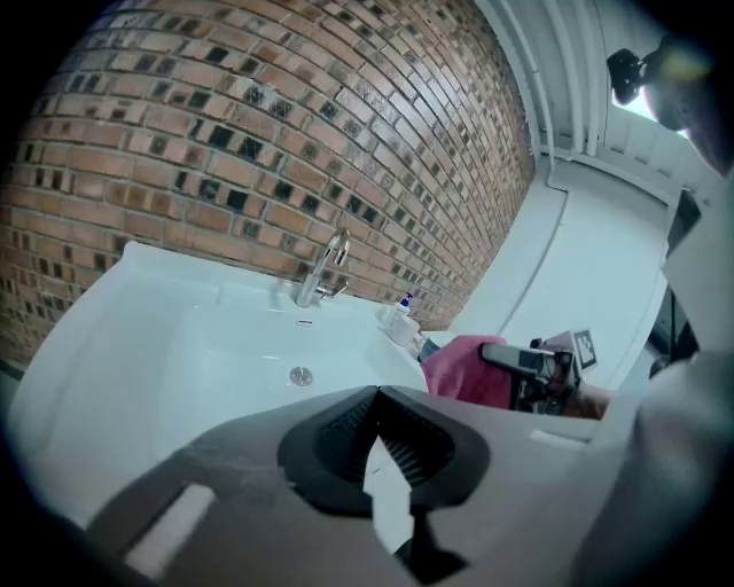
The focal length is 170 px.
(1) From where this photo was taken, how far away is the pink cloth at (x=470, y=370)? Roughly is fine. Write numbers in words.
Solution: Twenty centimetres
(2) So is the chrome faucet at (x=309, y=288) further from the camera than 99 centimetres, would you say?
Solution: No
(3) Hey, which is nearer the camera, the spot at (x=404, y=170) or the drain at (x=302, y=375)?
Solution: The drain at (x=302, y=375)
